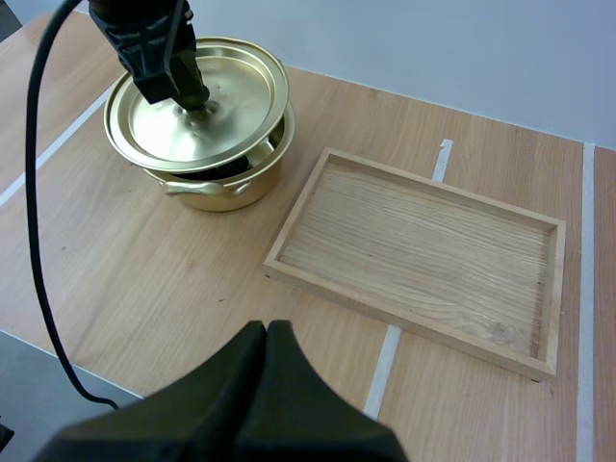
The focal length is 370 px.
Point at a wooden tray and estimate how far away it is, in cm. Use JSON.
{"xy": [456, 267], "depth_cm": 36.6}
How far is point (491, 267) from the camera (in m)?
0.36
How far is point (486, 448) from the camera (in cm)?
29.4
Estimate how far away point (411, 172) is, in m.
0.44
